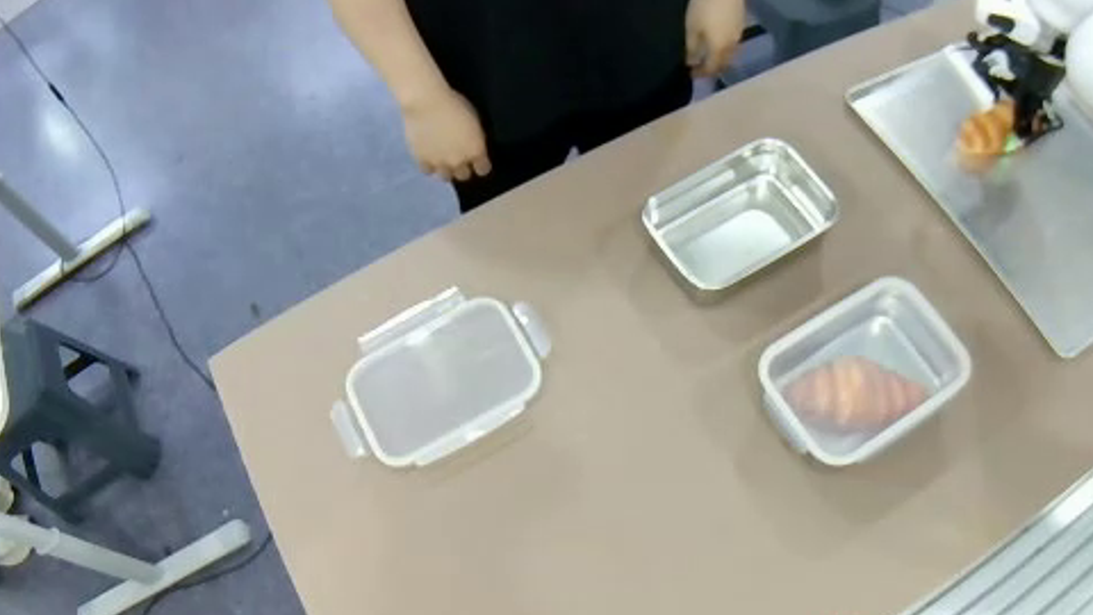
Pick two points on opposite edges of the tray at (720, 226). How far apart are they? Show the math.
True span ≈ 12.1 cm
Opposite edges: (710, 165), (769, 262)
Apparent span = sqrt((769 - 710)^2 + (262 - 165)^2) = 114 px
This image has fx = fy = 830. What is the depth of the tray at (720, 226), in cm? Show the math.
Depth = focal length * true span / apparent span = 830 * 12.1 / 114 = 88.1 cm
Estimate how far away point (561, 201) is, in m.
0.89
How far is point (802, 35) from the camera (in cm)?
159.5
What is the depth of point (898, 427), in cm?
72.4
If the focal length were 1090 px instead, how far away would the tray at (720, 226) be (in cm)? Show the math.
Depth = focal length * true span / apparent span = 1090 * 12.1 / 114 = 115.7 cm
